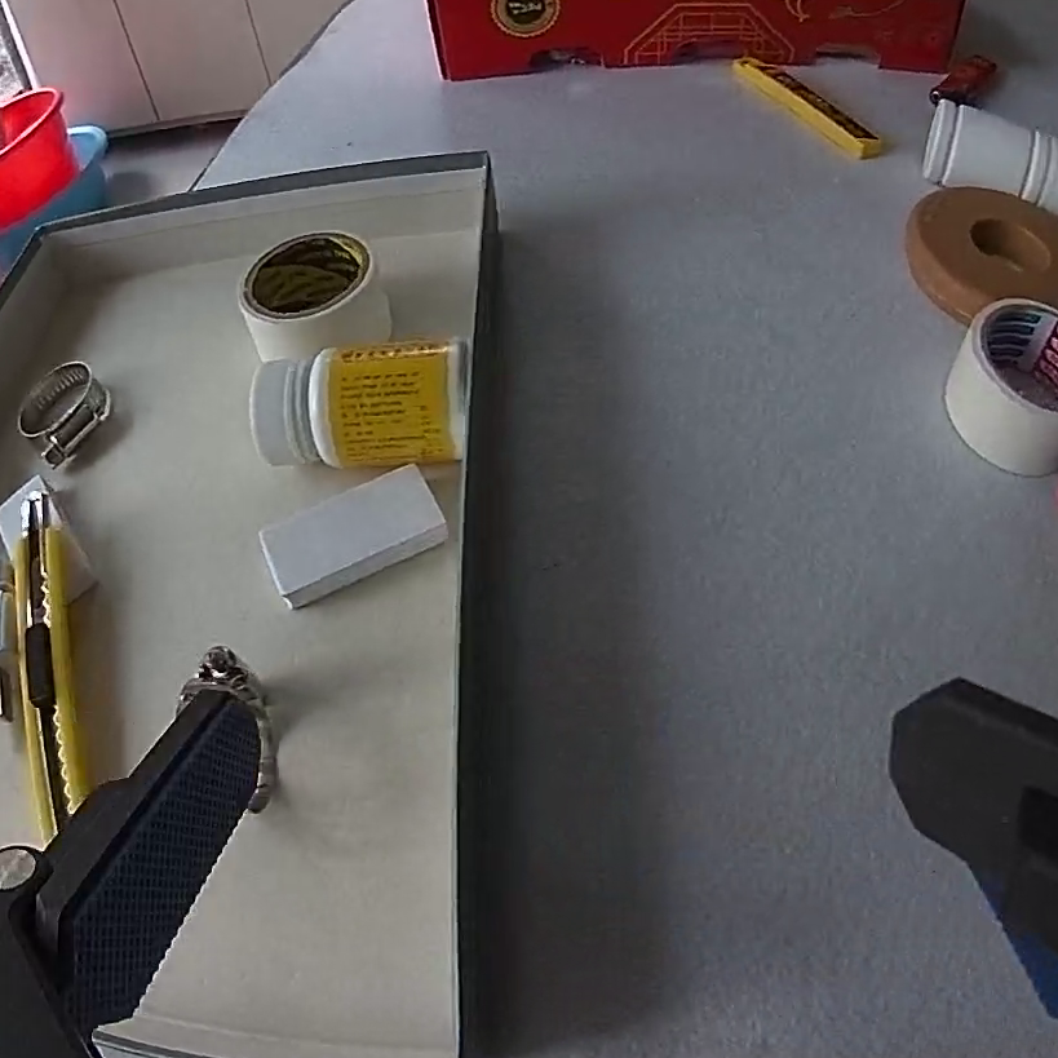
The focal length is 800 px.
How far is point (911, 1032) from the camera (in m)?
0.139
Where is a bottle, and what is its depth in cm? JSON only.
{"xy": [354, 408], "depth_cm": 20.5}
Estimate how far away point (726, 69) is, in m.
0.379
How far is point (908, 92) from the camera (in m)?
0.367
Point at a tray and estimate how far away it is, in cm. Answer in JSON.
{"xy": [319, 956], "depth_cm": 15.2}
